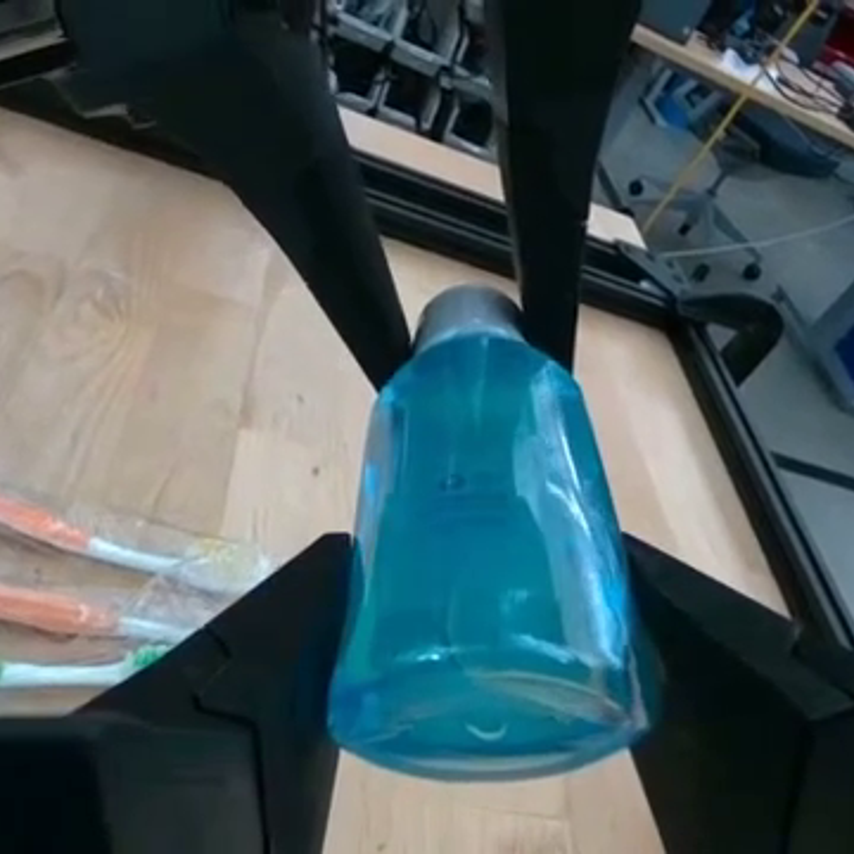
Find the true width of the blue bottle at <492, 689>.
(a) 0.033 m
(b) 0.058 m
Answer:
a
